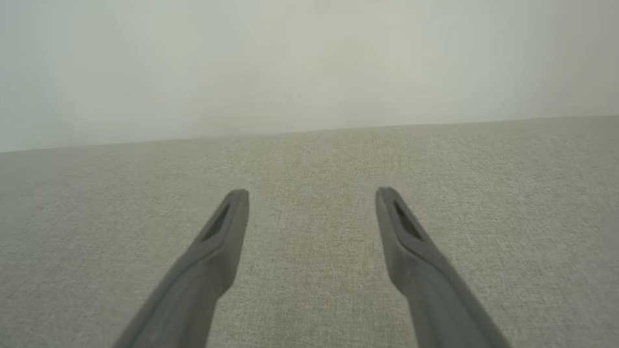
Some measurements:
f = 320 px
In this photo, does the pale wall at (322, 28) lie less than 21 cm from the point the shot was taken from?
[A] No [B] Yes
[A]
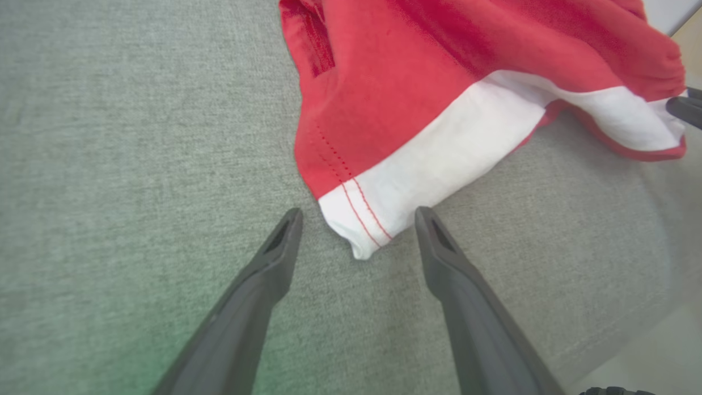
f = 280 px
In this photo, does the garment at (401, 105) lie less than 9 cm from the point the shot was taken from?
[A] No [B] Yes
[A]
